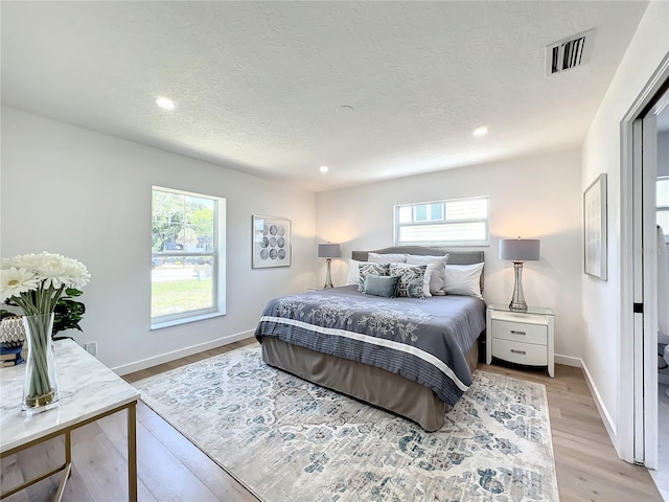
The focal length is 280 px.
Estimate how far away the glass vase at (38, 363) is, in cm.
100.3
